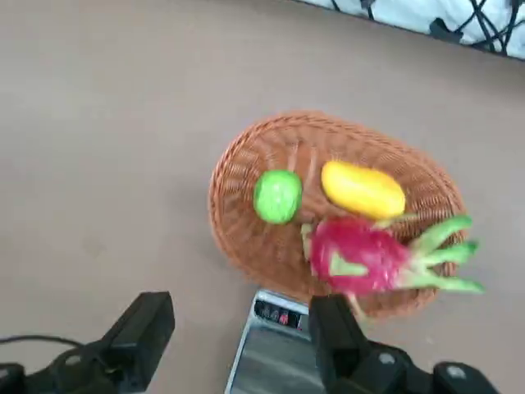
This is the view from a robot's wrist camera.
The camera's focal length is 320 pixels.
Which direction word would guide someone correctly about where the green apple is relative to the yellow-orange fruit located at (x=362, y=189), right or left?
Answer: left
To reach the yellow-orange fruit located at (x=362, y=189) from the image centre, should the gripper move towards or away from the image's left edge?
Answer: away from
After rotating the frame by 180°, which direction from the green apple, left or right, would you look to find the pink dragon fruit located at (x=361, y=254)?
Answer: left
